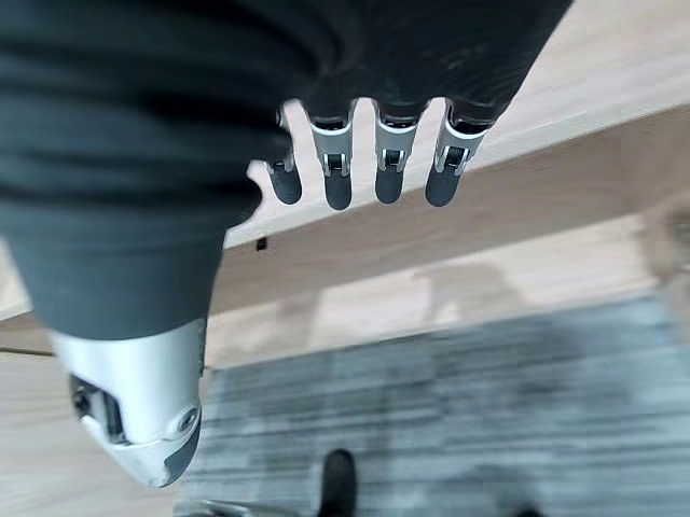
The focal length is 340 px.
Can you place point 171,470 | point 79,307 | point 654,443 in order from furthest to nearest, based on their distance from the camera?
point 654,443, point 171,470, point 79,307

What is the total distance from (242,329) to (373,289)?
0.968 ft

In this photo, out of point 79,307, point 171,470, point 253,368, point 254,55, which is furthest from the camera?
point 253,368

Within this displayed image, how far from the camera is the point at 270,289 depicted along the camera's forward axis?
0.715 metres

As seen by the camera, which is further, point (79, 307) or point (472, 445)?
point (472, 445)

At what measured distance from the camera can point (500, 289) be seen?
0.537 meters

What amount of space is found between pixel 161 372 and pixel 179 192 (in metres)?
0.067

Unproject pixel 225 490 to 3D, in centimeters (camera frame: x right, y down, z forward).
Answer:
(-21.0, 44.0, 69.1)

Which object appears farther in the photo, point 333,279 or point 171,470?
point 333,279

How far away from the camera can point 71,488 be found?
0.489 m

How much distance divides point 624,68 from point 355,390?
58.2cm

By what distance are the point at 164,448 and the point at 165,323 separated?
0.092 meters

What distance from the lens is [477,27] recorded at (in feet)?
0.174

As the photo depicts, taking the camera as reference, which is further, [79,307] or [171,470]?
[171,470]

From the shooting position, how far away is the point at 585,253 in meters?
0.501

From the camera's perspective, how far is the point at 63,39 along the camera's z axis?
4.3cm

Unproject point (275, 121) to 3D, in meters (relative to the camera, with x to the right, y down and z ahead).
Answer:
(-0.010, -0.028, 0.062)

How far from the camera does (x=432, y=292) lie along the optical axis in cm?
57.8

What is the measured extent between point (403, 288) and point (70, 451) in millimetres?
568

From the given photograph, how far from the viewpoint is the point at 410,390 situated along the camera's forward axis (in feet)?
2.008

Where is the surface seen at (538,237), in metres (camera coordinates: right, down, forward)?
(0.328, -0.059, 0.531)

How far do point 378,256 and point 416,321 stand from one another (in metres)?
0.139

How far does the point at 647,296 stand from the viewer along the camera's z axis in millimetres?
465
